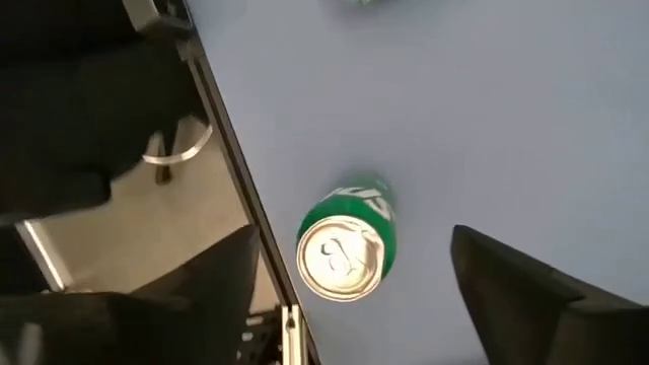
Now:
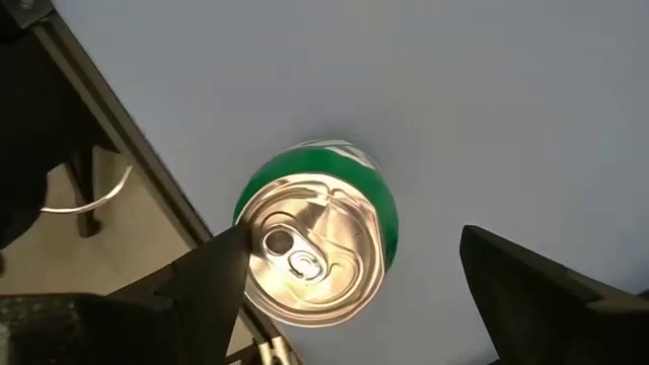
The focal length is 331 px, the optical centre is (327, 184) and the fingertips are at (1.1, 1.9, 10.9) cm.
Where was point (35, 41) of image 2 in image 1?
[187, 68]
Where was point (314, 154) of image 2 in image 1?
[356, 204]
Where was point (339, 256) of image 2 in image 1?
[357, 265]
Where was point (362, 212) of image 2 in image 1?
[376, 245]
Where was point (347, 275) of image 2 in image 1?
[358, 276]
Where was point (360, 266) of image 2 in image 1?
[367, 273]
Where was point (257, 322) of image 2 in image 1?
[284, 291]
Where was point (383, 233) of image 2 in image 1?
[385, 259]
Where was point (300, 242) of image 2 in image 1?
[339, 252]
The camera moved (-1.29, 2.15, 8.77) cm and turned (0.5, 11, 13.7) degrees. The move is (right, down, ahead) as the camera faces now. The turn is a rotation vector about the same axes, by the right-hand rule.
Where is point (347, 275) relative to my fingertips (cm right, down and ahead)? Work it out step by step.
Match in image 1: (358, 276)
Lens distortion: small
Without the rotation = (358, 276) rotated by (-0.5, -11, -13.7) degrees = (316, 276)
Disparity in x = 316 - 347 = -31 px
Pixels from centre = 316 - 327 = -11 px
Depth = (focal length * move right - pixels from centre * move ahead) / disparity = (331 * (-1.29) - (-11) * 8.77) / (-31) = (-426.99 - (-96.47)) / (-31) = -330.52 / (-31) = 10.7 cm
Right of the camera = (x - centre x) * depth / focal length = (347 - 327) * 10.7 / 331 = 0.6 cm
Down from the camera = (y - centre y) * depth / focal length = (275 - 184) * 10.7 / 331 = 2.9 cm
From the fingertips = (right, down, depth) - fingertips = (0.6, 2.9, 10.7) - (1.1, 1.9, 10.9) = (-0.5, 1.0, -0.2) cm
Between the fingers? yes
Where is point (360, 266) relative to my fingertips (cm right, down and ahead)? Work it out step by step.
Match in image 1: (367, 273)
Lens distortion: small
Without the rotation = (367, 273) rotated by (-0.5, -11, -13.7) degrees = (324, 271)
Disparity in x = 324 - 360 = -36 px
Pixels from centre = 324 - 327 = -3 px
Depth = (focal length * move right - pixels from centre * move ahead) / disparity = (331 * (-1.29) - (-3) * 8.77) / (-36) = (-426.99 - (-26.31)) / (-36) = -400.68 / (-36) = 11.1 cm
Right of the camera = (x - centre x) * depth / focal length = (360 - 327) * 11.1 / 331 = 1.1 cm
Down from the camera = (y - centre y) * depth / focal length = (266 - 184) * 11.1 / 331 = 2.7 cm
From the fingertips = (right, down, depth) - fingertips = (1.1, 2.7, 11.1) - (1.1, 1.9, 10.9) = (0.0, 0.8, 0.2) cm
Between the fingers? yes
